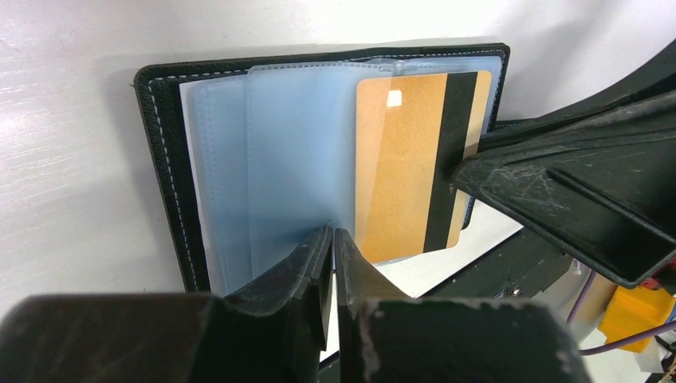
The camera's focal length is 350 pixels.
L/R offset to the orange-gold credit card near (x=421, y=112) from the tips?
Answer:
1.4 in to the right
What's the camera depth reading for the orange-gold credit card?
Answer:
5.3 in
